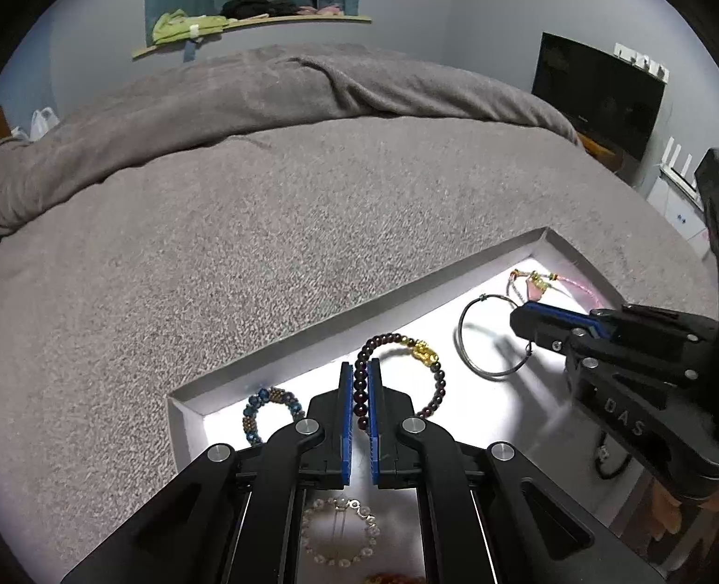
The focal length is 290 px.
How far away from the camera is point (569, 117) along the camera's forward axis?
3.111 feet

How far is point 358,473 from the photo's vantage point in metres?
0.123

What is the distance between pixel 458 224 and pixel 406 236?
0.190ft

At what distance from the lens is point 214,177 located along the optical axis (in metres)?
0.311

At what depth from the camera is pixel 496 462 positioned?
0.197ft

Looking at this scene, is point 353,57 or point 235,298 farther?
point 353,57

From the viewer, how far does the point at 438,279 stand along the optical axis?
0.551 ft

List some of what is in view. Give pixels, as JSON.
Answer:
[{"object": "dark beaded bracelet", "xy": [399, 365]}]

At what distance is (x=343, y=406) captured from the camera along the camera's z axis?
8.7 cm

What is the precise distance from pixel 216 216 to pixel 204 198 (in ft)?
0.168

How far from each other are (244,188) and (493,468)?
32.7cm

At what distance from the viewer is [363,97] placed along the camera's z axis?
0.435 metres

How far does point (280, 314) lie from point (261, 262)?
0.055 metres

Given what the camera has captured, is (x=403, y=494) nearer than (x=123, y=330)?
Yes

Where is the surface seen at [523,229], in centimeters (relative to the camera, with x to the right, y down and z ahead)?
(16.9, -6.6, 25.6)

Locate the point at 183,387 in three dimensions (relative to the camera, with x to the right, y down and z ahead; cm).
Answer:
(-8.7, 4.6, 11.7)

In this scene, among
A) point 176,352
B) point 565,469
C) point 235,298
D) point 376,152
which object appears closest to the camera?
point 565,469

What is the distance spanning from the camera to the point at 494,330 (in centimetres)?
17.6
